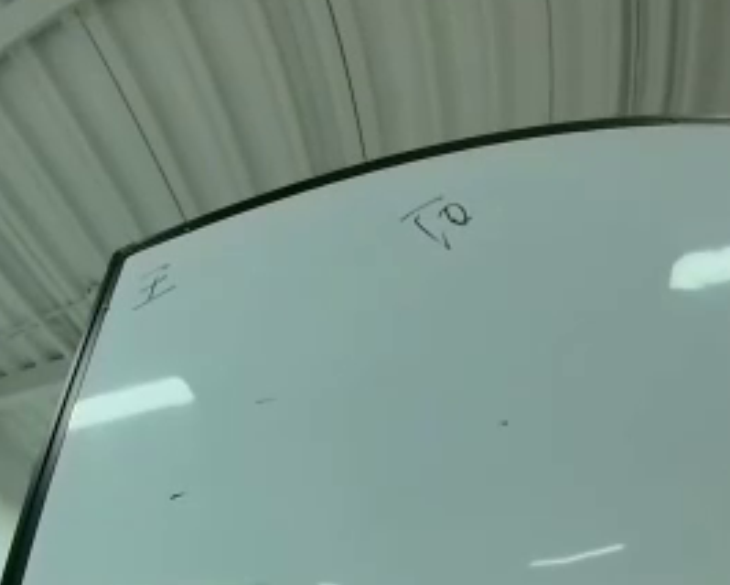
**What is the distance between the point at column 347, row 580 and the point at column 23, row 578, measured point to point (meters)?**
0.202 meters.

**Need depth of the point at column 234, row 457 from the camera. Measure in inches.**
8.2 inches.

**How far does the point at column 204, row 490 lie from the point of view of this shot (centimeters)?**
19.4 centimeters.

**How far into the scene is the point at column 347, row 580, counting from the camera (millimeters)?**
154 millimeters.

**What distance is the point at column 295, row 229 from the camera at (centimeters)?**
37.9 centimeters.

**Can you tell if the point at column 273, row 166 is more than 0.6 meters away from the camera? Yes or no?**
Yes.

